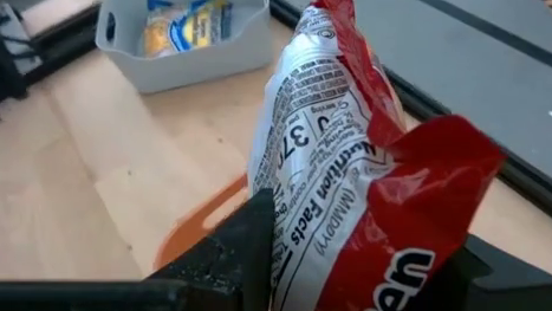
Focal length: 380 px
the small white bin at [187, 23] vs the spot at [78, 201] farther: The small white bin at [187, 23]
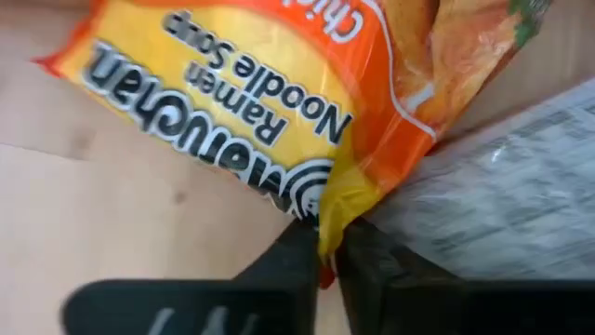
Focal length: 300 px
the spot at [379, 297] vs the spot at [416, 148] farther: The spot at [416, 148]
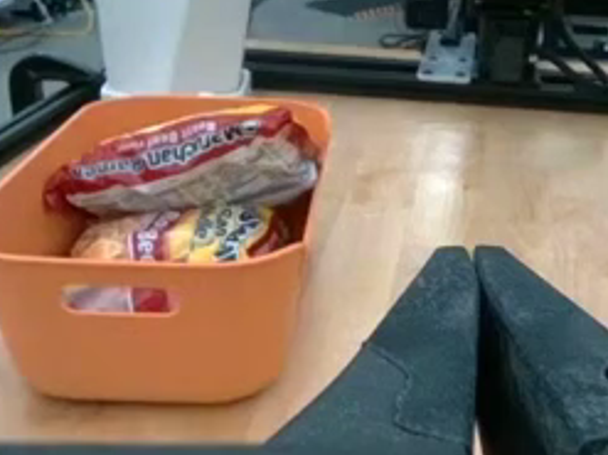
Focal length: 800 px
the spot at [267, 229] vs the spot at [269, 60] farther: The spot at [269, 60]
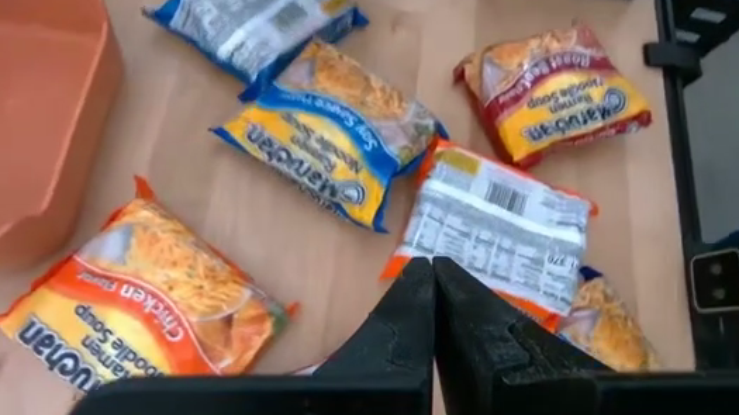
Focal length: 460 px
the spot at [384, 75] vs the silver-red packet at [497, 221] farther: The spot at [384, 75]
